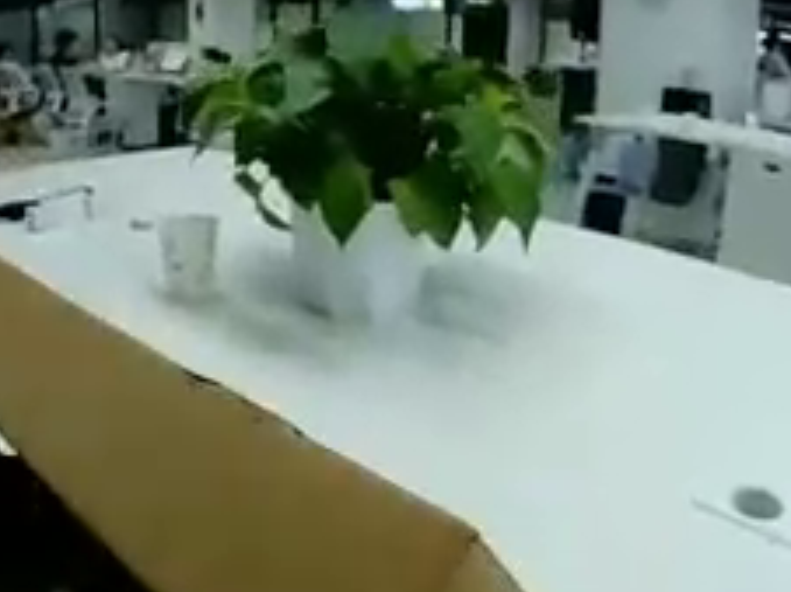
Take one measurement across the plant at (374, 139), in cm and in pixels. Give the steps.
Real size ≈ 35.5 cm
Edge pixels: (192, 124), (547, 155)
Size in pixels = sqrt((547 - 192)^2 + (155 - 124)^2) = 356 px
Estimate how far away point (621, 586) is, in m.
0.372
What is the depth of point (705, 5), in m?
4.698
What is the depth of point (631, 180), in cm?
451.5
